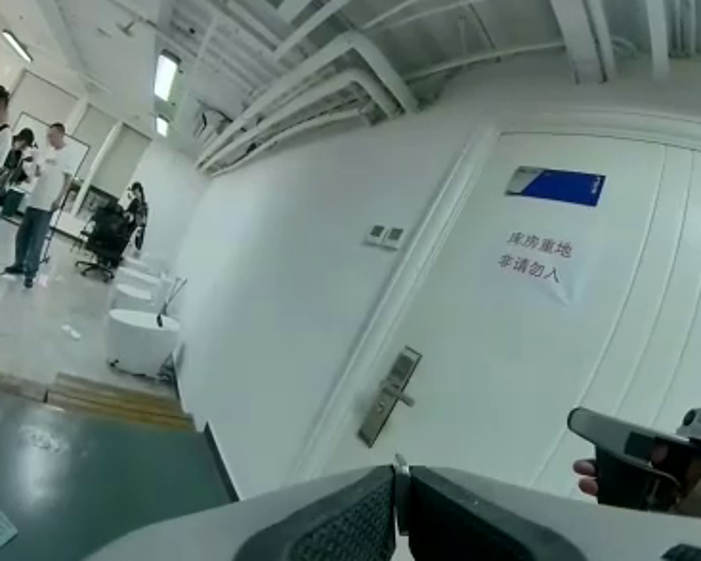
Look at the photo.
farther from lens, the door lock at 390,397 or the surface at 199,94: The surface at 199,94
the surface at 232,208 depth value: 3.40m
spatial distance the surface at 232,208 to the door lock at 390,397: 3.24m
distance camera to the surface at 209,457: 1.48m
straight-line distance the surface at 182,483 to the surface at 455,367: 1.50m
the surface at 455,367 vs the surface at 182,483 closest: The surface at 455,367
farthest of the surface at 130,344 and the surface at 644,180: The surface at 130,344
Distance (the surface at 199,94, the surface at 130,344): 2.88m
